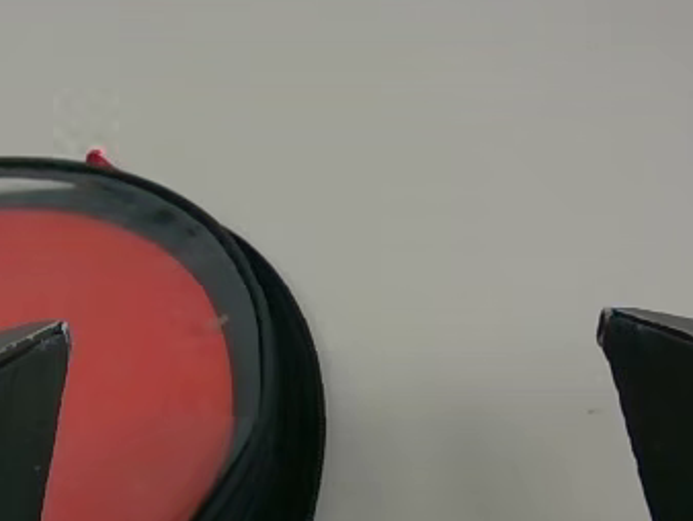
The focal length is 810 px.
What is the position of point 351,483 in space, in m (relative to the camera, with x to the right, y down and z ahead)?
(0.001, 0.050, 0.184)

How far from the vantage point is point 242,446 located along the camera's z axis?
0.168 meters

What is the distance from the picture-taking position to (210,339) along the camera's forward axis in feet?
0.630

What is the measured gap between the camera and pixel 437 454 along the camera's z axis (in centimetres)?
18.7

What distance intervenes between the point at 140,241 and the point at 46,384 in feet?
0.398

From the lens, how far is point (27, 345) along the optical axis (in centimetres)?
8.8

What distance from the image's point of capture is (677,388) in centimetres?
9.2

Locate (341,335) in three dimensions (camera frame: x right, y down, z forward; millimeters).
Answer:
(-2, 20, 216)

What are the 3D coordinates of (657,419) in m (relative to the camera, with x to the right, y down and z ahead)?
(0.034, 0.018, 0.096)

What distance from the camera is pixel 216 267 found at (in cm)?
21.0

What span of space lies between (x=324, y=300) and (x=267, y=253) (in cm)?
2.4

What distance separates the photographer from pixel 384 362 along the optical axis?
20.9 centimetres

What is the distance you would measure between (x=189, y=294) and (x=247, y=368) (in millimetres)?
29

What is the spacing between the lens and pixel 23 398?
84mm

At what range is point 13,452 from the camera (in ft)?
0.262
